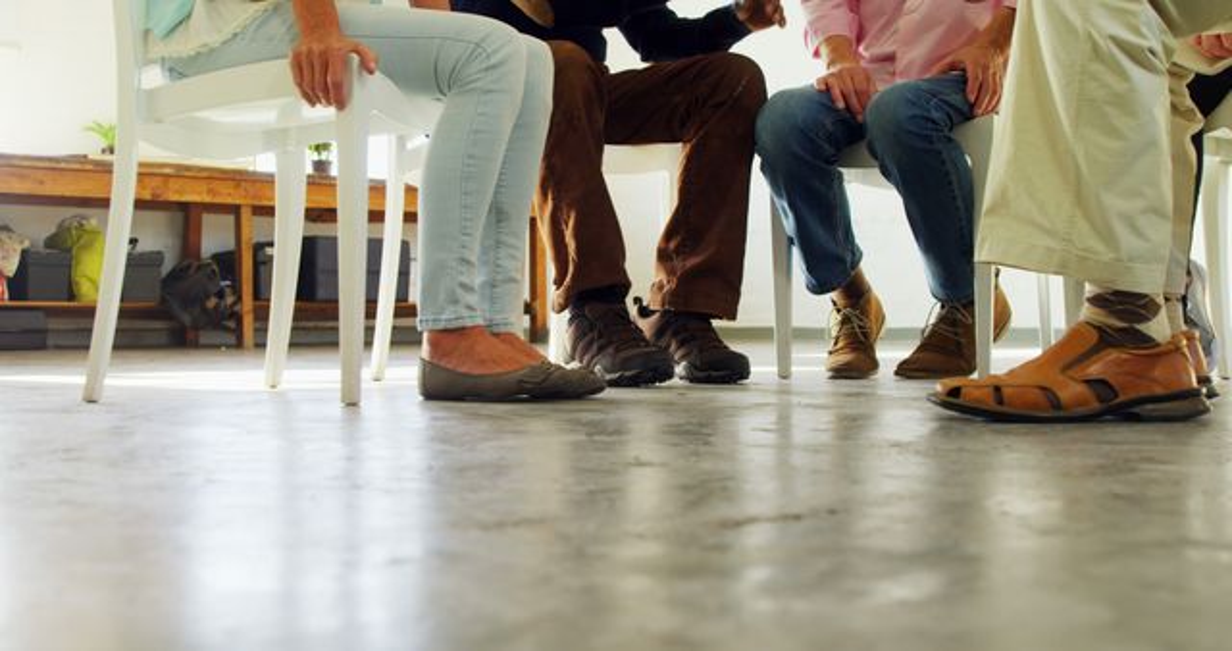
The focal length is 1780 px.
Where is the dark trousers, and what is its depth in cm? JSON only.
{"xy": [705, 174], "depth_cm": 272.8}
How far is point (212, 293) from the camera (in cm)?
478.5
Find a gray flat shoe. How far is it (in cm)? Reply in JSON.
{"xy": [509, 384], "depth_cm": 230.5}
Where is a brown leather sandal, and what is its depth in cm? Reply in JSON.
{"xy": [1084, 384], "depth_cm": 203.1}
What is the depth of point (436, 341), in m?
2.339
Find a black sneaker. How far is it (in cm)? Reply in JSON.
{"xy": [693, 345], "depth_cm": 268.8}
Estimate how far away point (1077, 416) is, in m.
2.030
